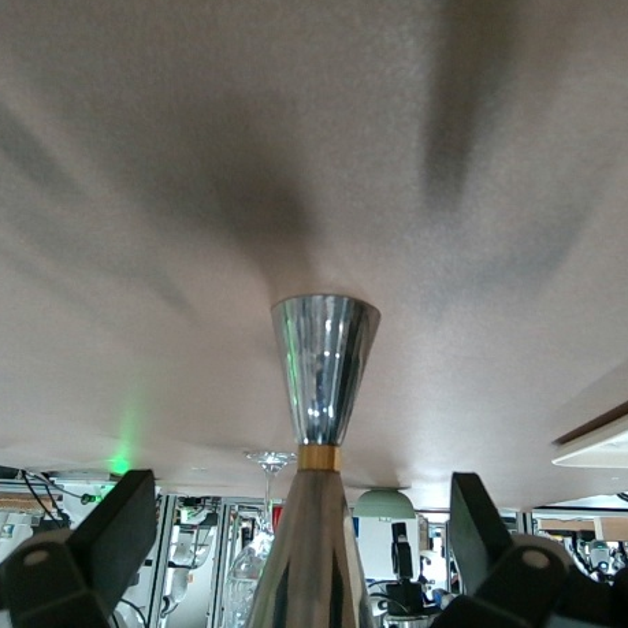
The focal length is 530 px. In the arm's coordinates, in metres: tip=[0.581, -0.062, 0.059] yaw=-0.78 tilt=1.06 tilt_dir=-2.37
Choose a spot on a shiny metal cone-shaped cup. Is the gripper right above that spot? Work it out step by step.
Shiny metal cone-shaped cup: pixel (311, 586)
Where the gripper would land: (302, 506)
Error right in the image ~ 0.004 m
Error up in the image ~ 0.006 m, ignoring height (the point only appears below the landing spot because of the viewpoint)
Image right, in the arm's axes = (cos(yaw), sin(yaw)) = (cos(-0.78), sin(-0.78)) = (0.711, -0.703)
Image up, in the arm's axes = (-sin(yaw), cos(yaw)) = (0.703, 0.711)
Move = error right * image right + error up * image up = 0.004 * (0.711, -0.703) + 0.006 * (0.703, 0.711) = (0.007, 0.001) m
Goal = tip + move = (0.581, -0.062) + (0.007, 0.001) = (0.588, -0.061) m
Length of the move = sqrt(0.007**2 + 0.001**2) = 0.007 m
Lined up (within 0.02 m)? 0.007 < 0.02, so yes
